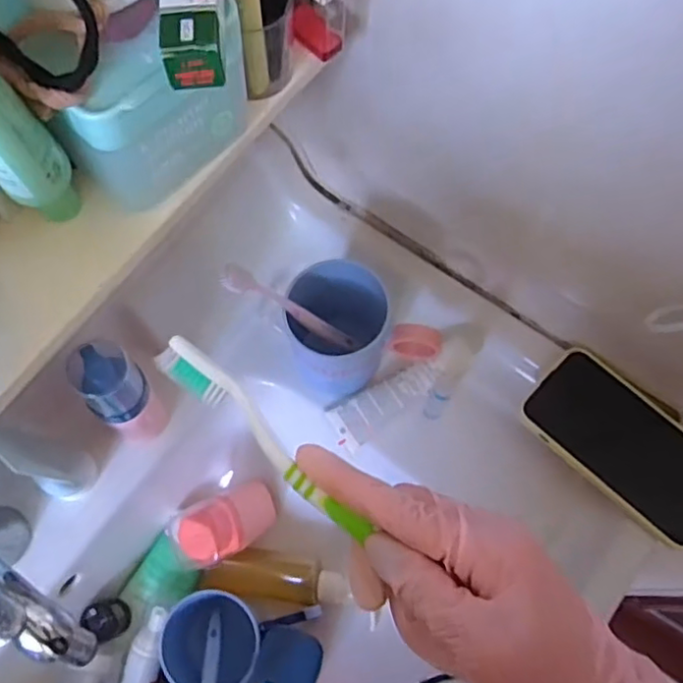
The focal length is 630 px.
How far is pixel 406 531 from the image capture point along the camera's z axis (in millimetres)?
233

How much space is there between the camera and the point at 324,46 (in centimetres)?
38.4

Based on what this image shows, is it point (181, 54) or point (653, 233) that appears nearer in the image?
point (181, 54)

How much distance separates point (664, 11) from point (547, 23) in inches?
2.20

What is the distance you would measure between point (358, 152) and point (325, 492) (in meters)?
0.341

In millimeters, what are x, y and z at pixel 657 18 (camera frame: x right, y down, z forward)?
(144, -147, 315)

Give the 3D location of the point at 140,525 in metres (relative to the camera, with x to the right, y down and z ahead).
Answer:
(-0.187, 0.171, 0.564)

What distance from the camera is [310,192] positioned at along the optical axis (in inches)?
22.70

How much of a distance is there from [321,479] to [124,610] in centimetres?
40.9

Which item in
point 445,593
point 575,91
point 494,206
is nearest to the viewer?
point 445,593

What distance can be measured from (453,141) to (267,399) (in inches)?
10.29

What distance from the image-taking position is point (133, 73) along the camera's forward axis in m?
0.286

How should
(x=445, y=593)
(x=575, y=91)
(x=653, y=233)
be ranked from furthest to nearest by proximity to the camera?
1. (x=653, y=233)
2. (x=575, y=91)
3. (x=445, y=593)

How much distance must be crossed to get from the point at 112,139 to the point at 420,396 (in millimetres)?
321

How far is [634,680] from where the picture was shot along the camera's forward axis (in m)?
0.233

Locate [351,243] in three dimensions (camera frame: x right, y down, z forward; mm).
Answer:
(8, -87, 582)

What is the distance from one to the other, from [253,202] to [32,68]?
0.996ft

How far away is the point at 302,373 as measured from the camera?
551 mm

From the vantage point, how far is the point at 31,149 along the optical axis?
0.275 meters

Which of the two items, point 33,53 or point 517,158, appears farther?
point 517,158

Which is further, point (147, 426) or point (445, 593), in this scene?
point (147, 426)

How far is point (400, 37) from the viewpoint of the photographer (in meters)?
0.404

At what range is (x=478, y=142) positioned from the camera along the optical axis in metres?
0.435
